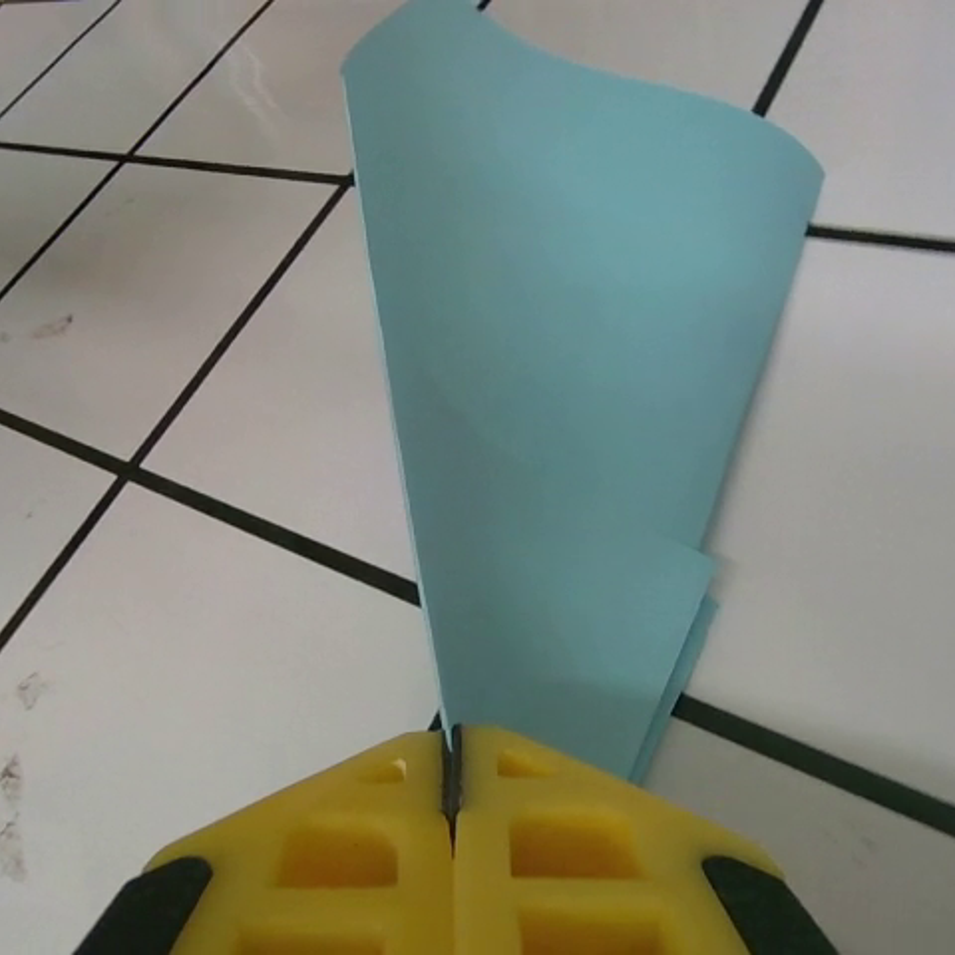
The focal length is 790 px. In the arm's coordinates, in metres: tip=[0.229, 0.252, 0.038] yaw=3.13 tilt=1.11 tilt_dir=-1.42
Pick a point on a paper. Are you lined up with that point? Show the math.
Paper: at (585, 233)
Spot straight below the gripper: (517, 830)
Gap right in the picture ≈ 0.026 m
Gap up in the picture ≈ 0.113 m
Picture right, in the arm's axes = (cos(yaw), sin(yaw)) = (cos(3.13), sin(3.13)) = (-1.000, 0.012)
Picture up, in the arm's axes = (-sin(yaw), cos(yaw)) = (-0.012, -1.000)
Move = gap right * picture right + gap up * picture up = 0.026 * (-1.000, 0.012) + 0.113 * (-0.012, -1.000) = (-0.027, -0.113) m
New position = tip + move = (0.229, 0.252) + (-0.027, -0.113) = (0.202, 0.139) m
Length of the move = sqrt((-0.027)^2 + (-0.113)^2) = 0.116 m
Lined up (within 0.02 m)? 0.116 >= 0.02, so no
